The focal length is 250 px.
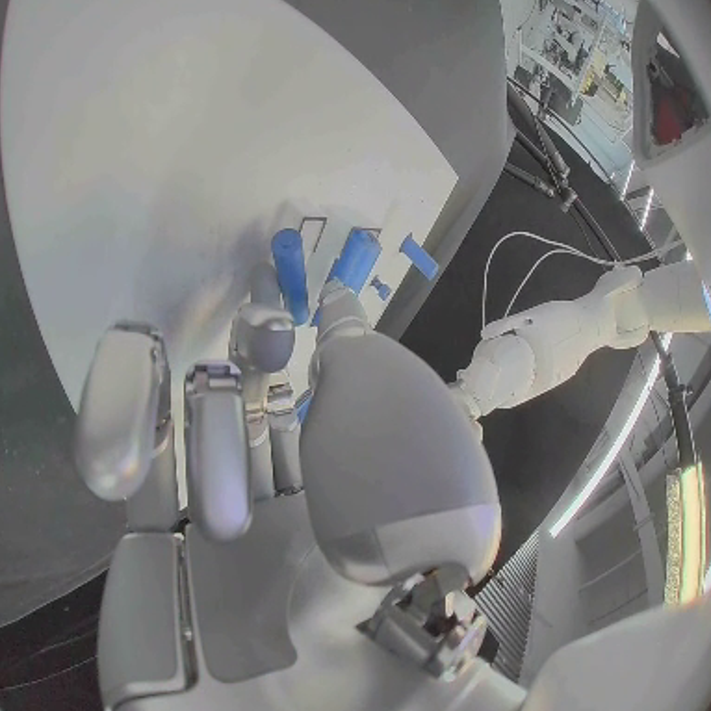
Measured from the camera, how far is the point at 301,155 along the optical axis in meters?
0.100

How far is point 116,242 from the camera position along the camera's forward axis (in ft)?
0.180

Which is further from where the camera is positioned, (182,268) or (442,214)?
(442,214)

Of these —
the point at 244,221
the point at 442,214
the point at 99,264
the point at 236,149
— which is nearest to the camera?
the point at 99,264

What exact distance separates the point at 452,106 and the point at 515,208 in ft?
1.929

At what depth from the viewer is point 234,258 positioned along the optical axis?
0.348ft

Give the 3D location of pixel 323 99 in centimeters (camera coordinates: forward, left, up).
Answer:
(8.9, 1.1, 9.2)

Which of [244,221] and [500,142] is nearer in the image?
[244,221]

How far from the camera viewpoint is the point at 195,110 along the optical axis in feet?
0.175

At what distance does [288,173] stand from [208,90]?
0.051 m

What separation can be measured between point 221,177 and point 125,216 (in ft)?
0.125

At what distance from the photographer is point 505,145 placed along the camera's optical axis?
17.42 inches

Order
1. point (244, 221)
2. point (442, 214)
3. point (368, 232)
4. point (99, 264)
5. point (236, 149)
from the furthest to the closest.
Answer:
1. point (442, 214)
2. point (368, 232)
3. point (244, 221)
4. point (236, 149)
5. point (99, 264)

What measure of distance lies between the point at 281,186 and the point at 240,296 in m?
0.052

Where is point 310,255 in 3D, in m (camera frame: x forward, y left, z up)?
(0.138, 0.025, 0.046)

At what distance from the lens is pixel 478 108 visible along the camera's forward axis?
218mm

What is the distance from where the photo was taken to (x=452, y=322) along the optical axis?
78.1 centimetres

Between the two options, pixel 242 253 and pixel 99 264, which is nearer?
pixel 99 264

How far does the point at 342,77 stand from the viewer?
0.287 feet

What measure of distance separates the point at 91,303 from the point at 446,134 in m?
0.282

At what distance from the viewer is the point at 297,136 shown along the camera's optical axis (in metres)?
0.092

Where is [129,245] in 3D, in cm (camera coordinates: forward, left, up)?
(6.0, 7.7, 3.1)

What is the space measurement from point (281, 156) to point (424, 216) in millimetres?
222
